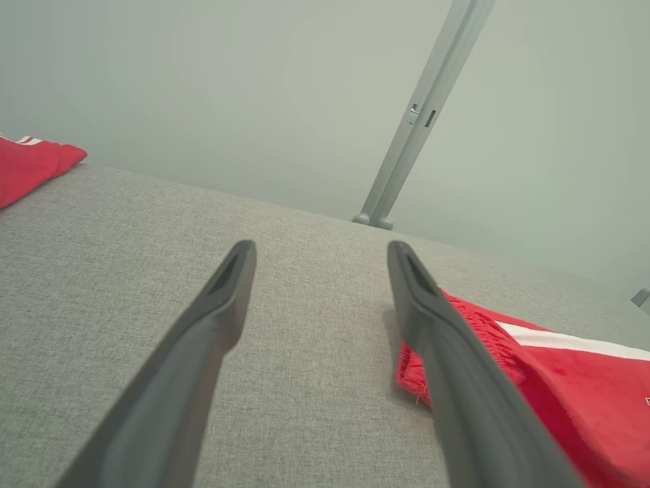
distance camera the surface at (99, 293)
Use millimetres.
roughly 221 millimetres
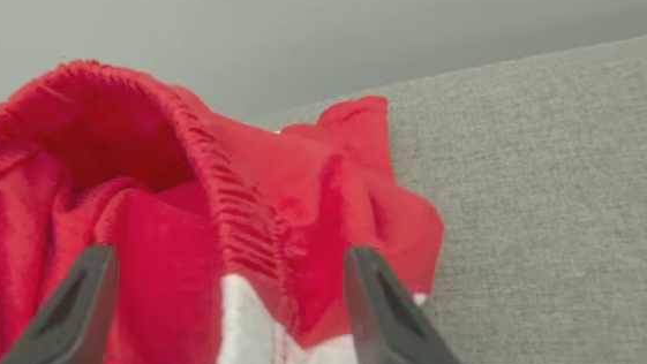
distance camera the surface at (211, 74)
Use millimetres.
roughly 561 millimetres
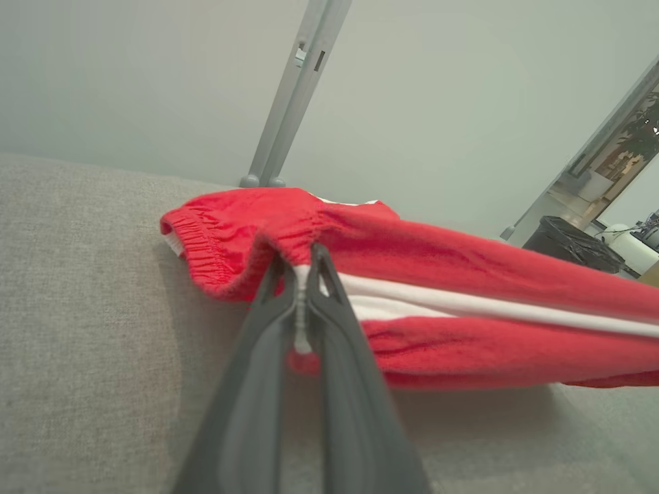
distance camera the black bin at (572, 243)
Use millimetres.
roughly 1141 millimetres
